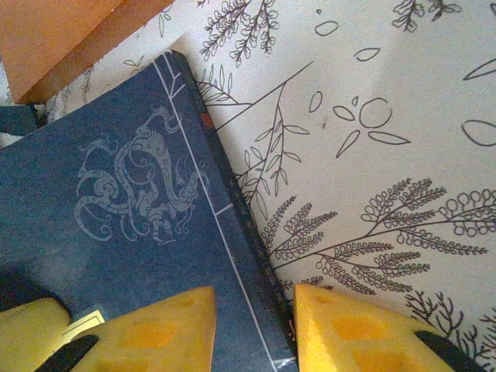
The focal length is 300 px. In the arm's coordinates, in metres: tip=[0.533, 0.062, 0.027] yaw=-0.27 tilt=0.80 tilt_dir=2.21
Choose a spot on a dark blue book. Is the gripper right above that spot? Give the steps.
Dark blue book: pixel (125, 215)
Going straight down, the gripper lands at: (261, 297)
Offset right in the image ≈ -0.065 m
Offset up in the image ≈ 0.026 m
Image right, in the arm's axes = (cos(yaw), sin(yaw)) = (cos(-0.27), sin(-0.27)) = (0.964, -0.267)
Image up, in the arm's axes = (-sin(yaw), cos(yaw)) = (0.267, 0.964)
Move = offset right · image right + offset up · image up = -0.065 · (0.964, -0.267) + 0.026 · (0.267, 0.964) = (-0.056, 0.042) m
Target = tip + move = (0.533, 0.062) + (-0.056, 0.042) = (0.477, 0.104) m
Length of the move = √((-0.056)² + 0.042²) = 0.070 m
Lined up (within 0.02 m)? 0.070 ≥ 0.02, so no
